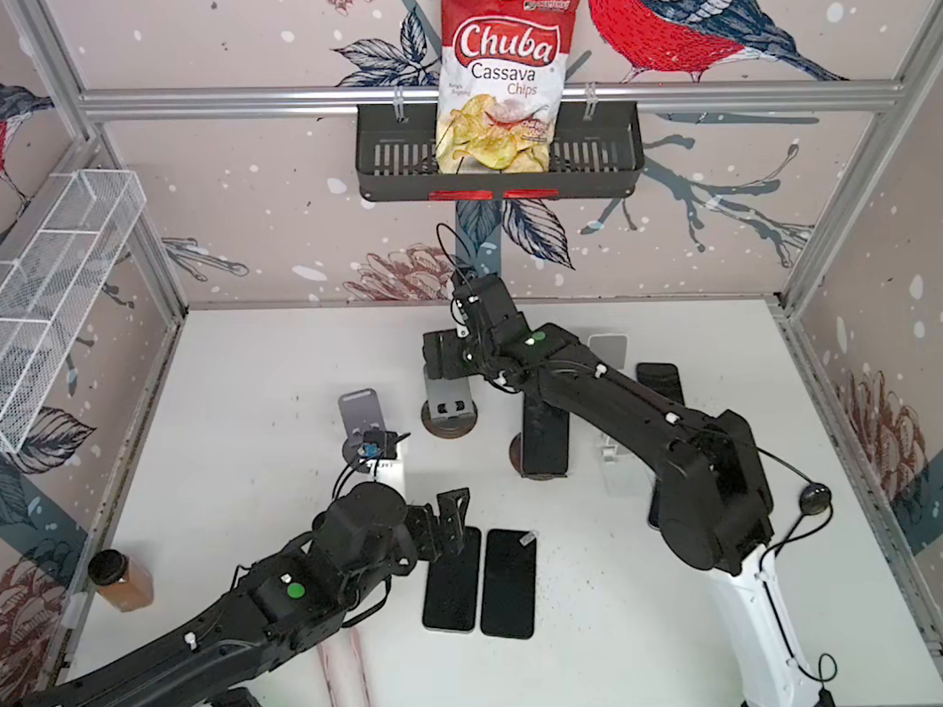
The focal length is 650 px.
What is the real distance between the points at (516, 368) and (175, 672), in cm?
42.8
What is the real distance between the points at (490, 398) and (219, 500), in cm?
45.4
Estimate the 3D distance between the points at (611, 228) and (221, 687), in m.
0.946
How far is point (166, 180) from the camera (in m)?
1.075
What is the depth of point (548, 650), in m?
0.835
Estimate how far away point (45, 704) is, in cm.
44.4
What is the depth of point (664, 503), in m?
0.592
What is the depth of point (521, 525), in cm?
94.5
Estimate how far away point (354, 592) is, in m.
0.614
